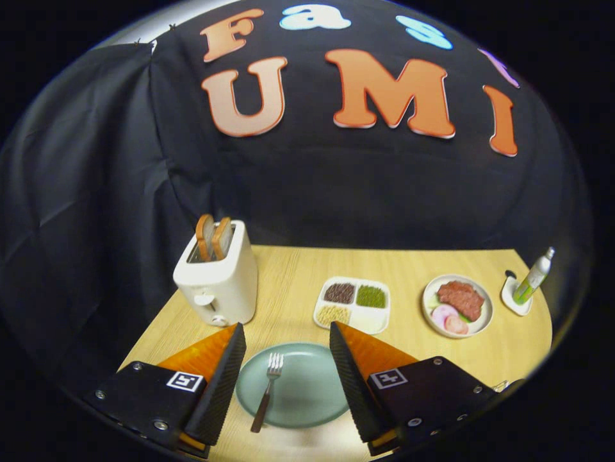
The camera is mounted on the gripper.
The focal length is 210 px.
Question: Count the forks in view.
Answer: One fork

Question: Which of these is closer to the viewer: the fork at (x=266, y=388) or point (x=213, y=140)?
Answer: the fork at (x=266, y=388)

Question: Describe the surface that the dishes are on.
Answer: A light wooden table

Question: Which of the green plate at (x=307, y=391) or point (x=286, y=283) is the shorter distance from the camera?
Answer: the green plate at (x=307, y=391)

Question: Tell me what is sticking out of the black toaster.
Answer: The toaster is white, not black, and slices of bread are sticking out of it.

